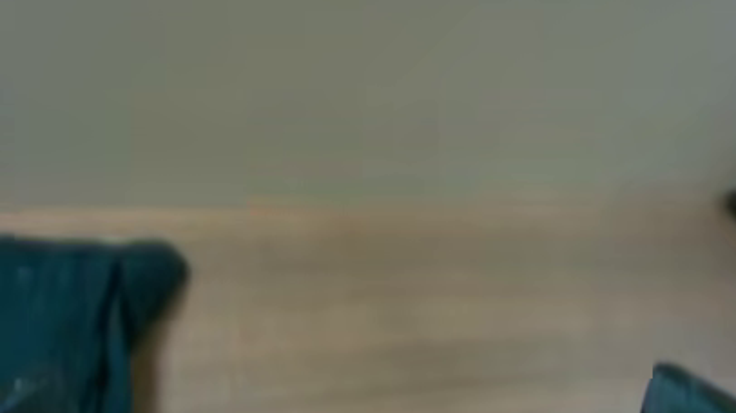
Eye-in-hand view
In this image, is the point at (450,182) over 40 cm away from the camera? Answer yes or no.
Yes.
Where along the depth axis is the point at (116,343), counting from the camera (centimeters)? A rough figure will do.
42
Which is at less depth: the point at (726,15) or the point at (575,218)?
point at (726,15)
